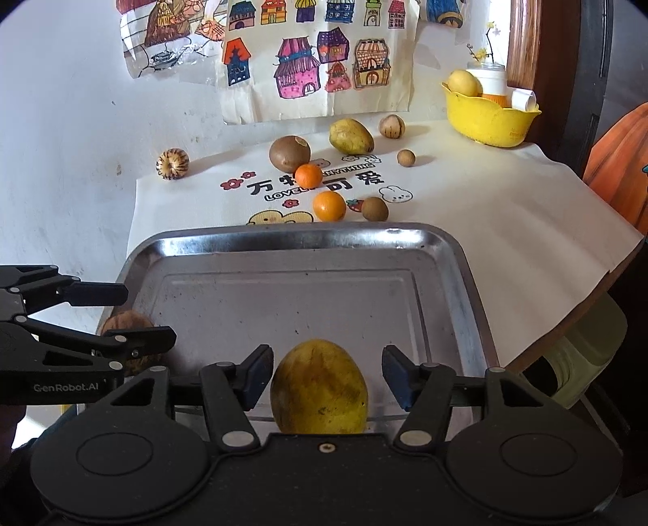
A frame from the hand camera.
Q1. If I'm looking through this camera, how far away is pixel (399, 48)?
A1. roughly 440 millimeters

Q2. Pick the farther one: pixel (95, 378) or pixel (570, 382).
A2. pixel (570, 382)

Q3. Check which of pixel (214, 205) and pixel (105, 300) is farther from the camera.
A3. pixel (214, 205)

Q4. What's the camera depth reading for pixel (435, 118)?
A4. roughly 578 millimeters

